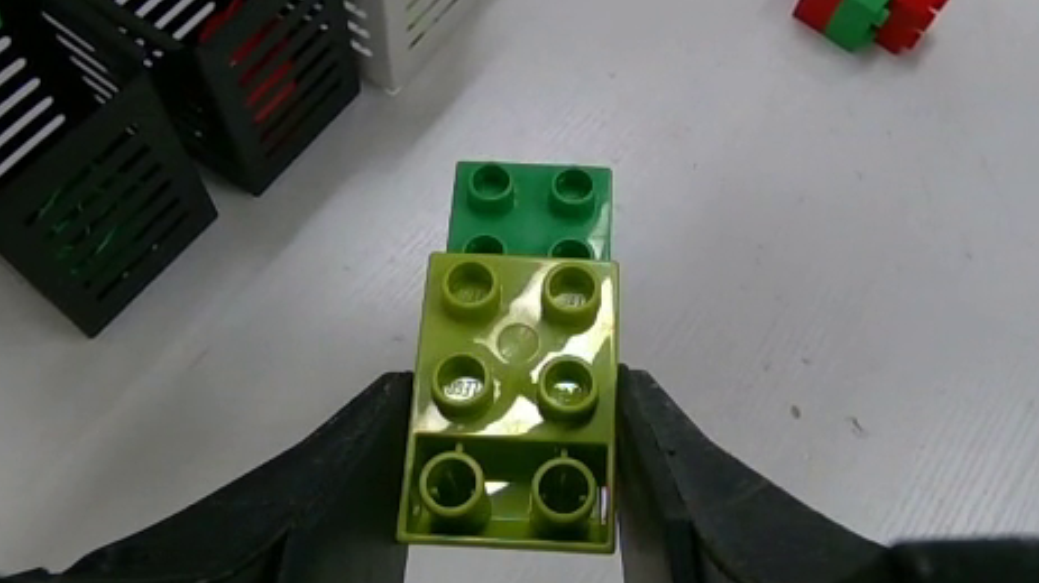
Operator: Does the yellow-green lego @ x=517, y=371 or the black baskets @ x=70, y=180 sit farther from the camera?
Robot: the black baskets
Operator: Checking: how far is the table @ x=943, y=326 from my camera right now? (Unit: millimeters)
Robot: 404 millimeters
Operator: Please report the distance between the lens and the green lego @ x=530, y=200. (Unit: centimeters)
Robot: 15.0 centimeters
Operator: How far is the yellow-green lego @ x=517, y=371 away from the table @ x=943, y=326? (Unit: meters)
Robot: 0.329 meters
